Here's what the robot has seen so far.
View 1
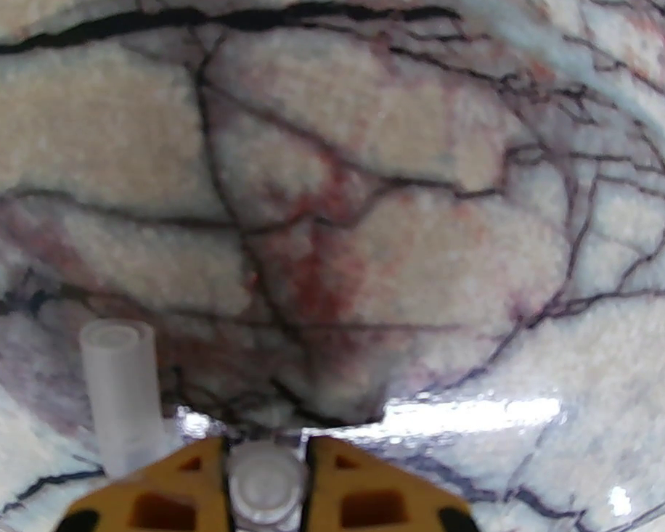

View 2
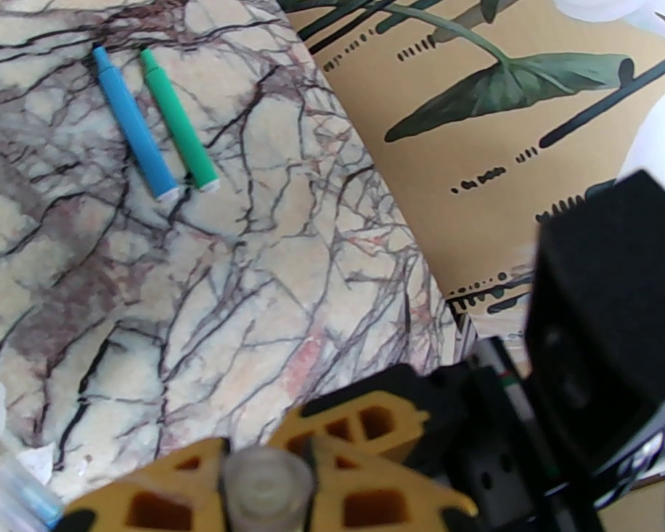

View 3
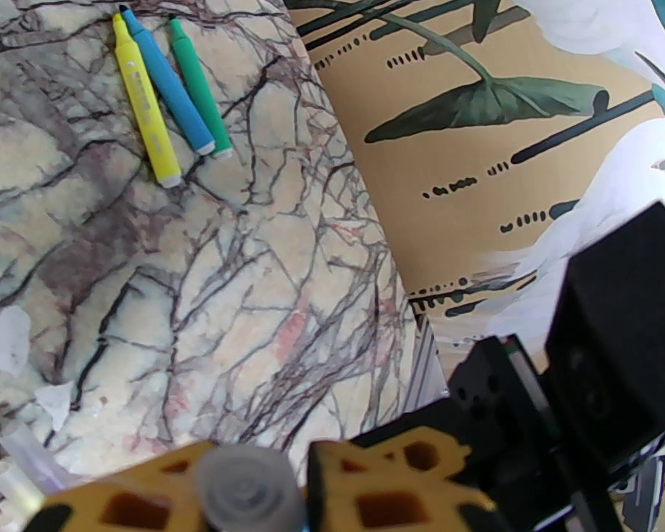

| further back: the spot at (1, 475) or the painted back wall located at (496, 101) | The painted back wall located at (496, 101). |
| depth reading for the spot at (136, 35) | 0.274 m. |
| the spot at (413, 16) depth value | 0.577 m. |
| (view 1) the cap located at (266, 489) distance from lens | 0.075 m. |
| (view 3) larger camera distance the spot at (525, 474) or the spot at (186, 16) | The spot at (186, 16). |
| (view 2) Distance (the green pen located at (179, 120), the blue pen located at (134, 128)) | 0.042 m. |
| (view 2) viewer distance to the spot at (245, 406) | 0.305 m. |
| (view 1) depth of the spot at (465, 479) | 0.114 m. |
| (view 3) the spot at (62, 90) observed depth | 0.223 m. |
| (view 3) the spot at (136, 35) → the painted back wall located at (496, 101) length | 0.486 m. |
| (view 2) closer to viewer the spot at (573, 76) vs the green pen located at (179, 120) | The green pen located at (179, 120). |
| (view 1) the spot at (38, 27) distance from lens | 0.074 m. |
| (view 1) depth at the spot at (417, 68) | 0.083 m. |
